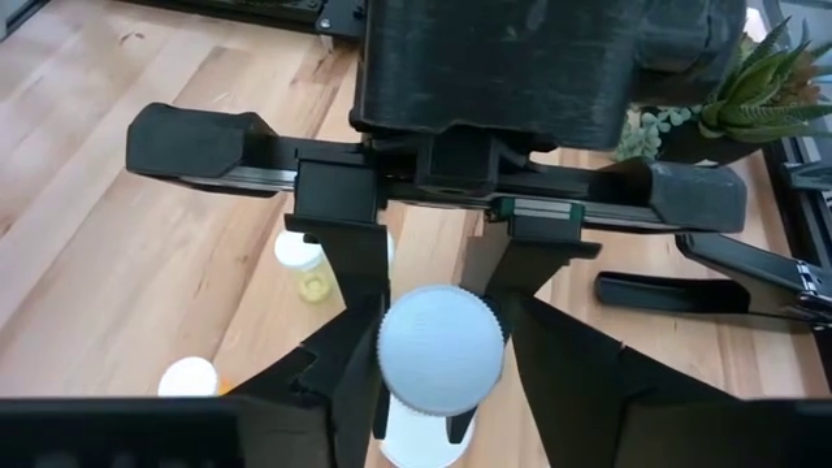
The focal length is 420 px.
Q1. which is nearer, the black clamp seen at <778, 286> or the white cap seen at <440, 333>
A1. The white cap

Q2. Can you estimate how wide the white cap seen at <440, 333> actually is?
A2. 2.5 cm

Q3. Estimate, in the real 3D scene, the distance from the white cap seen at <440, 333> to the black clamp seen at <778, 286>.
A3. 25.1 cm

